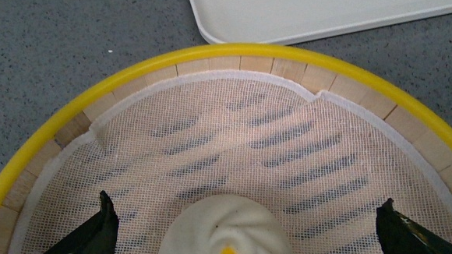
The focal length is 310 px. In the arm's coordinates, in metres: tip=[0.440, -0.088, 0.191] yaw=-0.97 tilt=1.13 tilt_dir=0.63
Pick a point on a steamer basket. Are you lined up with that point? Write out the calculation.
Steamer basket: at (319, 72)
Going straight down, the gripper lands at: (241, 236)
Gap right in the picture ≈ 0.042 m
Gap up in the picture ≈ 0.083 m
Picture right, in the arm's axes = (cos(yaw), sin(yaw)) = (cos(-0.97), sin(-0.97)) = (0.565, -0.825)
Picture up, in the arm's axes = (-sin(yaw), cos(yaw)) = (0.825, 0.565)
Move = gap right × picture right + gap up × picture up = 0.042 × (0.565, -0.825) + 0.083 × (0.825, 0.565) = (0.092, 0.012) m
New position = tip + move = (0.440, -0.088) + (0.092, 0.012) = (0.532, -0.076) m
Distance to move = √(0.092² + 0.012²) = 0.093 m
Lined up (within 0.02 m)? 0.093 ≥ 0.02, so no
